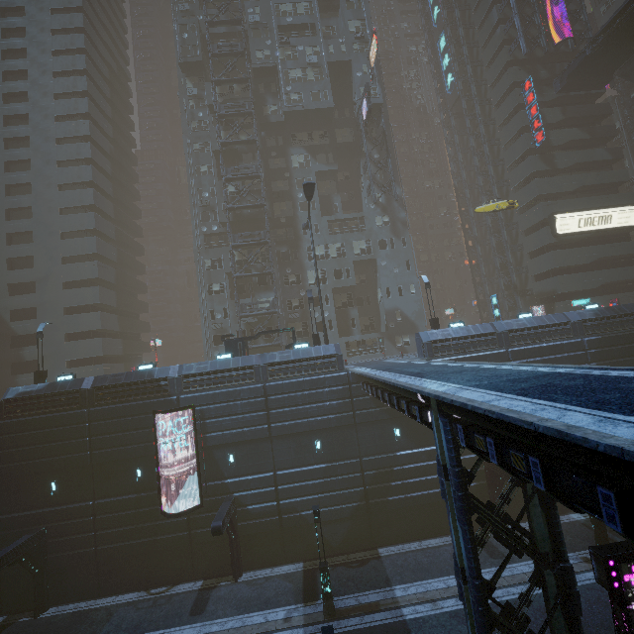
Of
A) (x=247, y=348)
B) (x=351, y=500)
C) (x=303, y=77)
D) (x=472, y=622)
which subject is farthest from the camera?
(x=303, y=77)

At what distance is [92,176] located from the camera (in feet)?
125

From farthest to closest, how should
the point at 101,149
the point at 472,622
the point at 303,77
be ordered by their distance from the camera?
the point at 101,149, the point at 303,77, the point at 472,622

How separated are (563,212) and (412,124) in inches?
1697

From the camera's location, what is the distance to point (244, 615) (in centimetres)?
1731

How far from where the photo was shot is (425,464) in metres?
22.2

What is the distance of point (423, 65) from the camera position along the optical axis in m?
69.7

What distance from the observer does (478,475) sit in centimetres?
2225

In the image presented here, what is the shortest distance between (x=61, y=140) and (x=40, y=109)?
4.50 metres

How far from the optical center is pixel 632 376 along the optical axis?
684cm

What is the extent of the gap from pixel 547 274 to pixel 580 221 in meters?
6.79

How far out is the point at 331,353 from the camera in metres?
23.3

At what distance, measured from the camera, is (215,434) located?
2173 cm

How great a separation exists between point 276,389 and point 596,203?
44.0 m

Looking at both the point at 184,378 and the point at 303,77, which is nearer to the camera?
the point at 184,378

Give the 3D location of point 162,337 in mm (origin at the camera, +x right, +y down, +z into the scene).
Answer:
(-31647, 4172, 65125)

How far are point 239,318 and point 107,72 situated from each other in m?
42.3

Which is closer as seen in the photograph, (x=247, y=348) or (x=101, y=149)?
(x=247, y=348)

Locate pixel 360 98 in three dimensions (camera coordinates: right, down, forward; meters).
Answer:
(5.09, -25.82, 37.47)

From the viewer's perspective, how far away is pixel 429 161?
223 ft

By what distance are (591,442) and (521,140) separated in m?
48.2

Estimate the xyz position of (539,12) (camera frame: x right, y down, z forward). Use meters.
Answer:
(26.68, -36.55, 38.03)

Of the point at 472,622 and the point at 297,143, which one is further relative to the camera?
the point at 297,143
